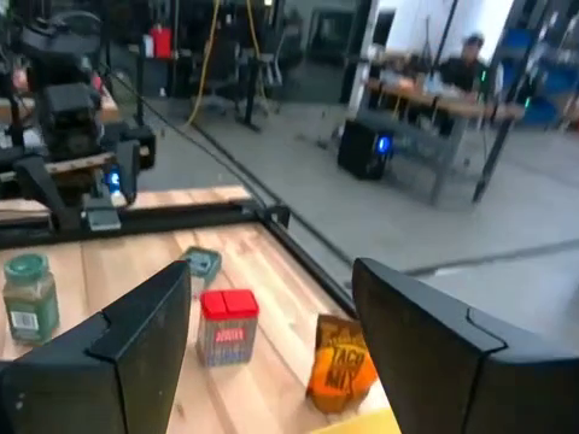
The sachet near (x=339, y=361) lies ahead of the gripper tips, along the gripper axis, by 232mm.
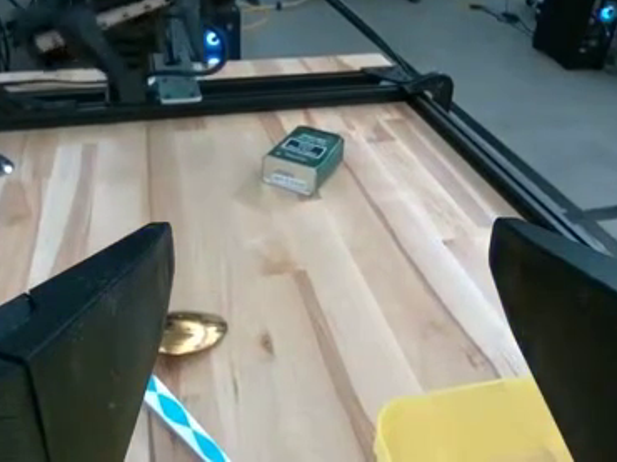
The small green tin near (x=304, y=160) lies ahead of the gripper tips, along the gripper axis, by 413mm.
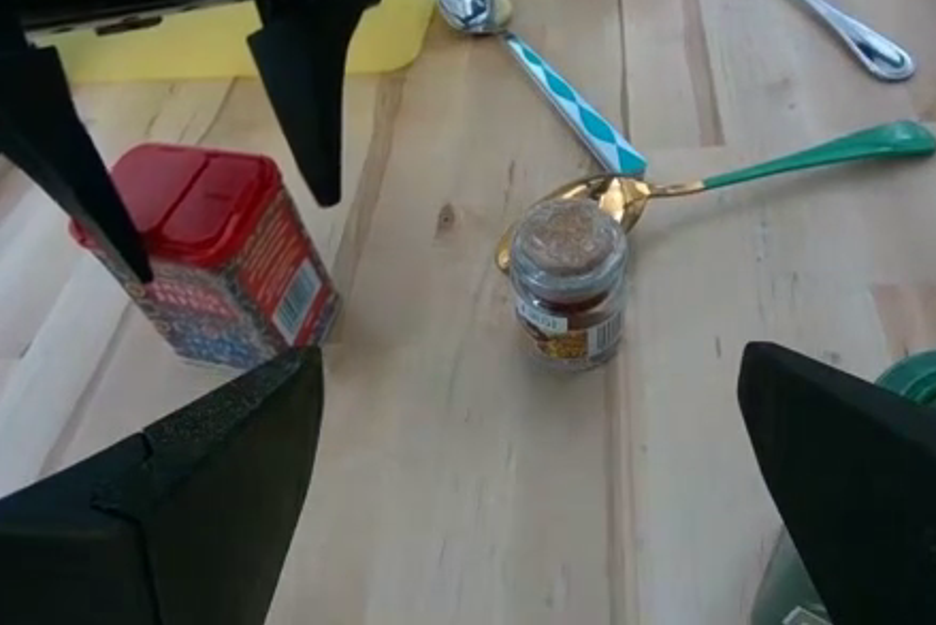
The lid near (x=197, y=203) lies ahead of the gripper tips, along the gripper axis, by 120mm.
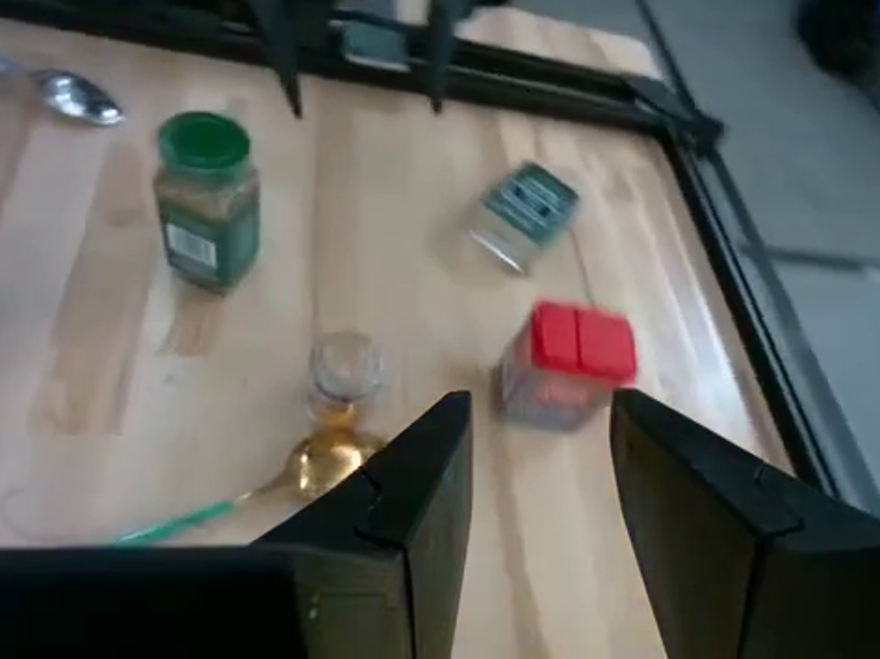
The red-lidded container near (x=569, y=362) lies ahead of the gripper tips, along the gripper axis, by 214mm.
